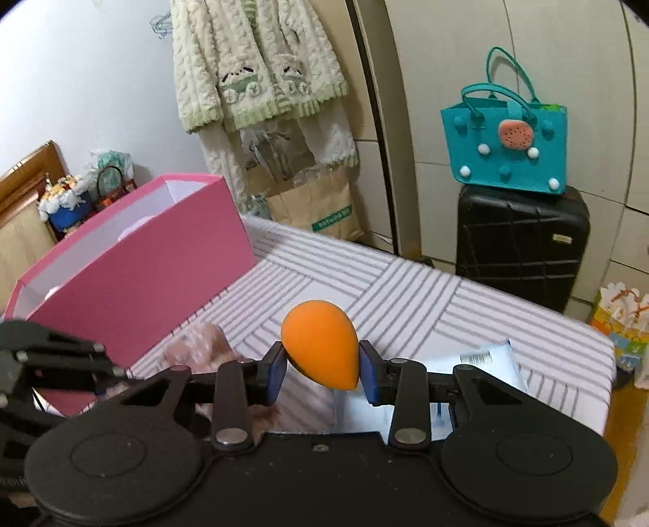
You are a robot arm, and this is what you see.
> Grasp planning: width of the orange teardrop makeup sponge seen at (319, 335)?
It's about 3.7 centimeters across.
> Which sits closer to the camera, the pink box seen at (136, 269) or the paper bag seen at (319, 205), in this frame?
The pink box is nearer the lens.
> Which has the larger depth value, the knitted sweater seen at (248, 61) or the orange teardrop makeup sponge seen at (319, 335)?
My answer is the knitted sweater.
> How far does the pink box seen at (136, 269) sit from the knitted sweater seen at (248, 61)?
About 79.8 centimeters apart.
